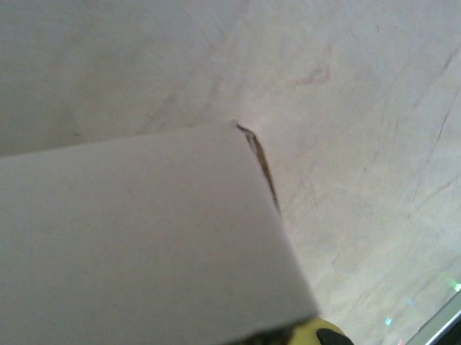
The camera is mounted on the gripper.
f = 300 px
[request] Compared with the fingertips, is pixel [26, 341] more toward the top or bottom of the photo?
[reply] Pixel [26, 341] is nearer the bottom of the photo than the fingertips.
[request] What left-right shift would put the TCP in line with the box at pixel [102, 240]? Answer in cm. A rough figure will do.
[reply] About 3cm left.
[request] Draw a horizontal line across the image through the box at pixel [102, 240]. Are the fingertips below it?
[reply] Yes.
